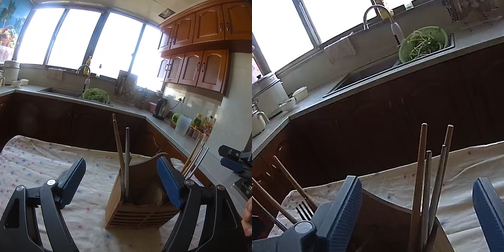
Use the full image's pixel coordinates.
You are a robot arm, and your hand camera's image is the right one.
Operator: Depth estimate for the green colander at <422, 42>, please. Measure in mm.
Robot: 1280 millimetres.
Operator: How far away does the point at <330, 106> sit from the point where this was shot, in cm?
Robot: 133.1 centimetres.
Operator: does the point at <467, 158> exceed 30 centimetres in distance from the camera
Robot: Yes.
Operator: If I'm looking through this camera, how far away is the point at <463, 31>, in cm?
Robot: 128.3 centimetres.
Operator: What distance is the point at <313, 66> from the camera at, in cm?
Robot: 186.2 centimetres.
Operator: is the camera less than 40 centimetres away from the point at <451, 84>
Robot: No.
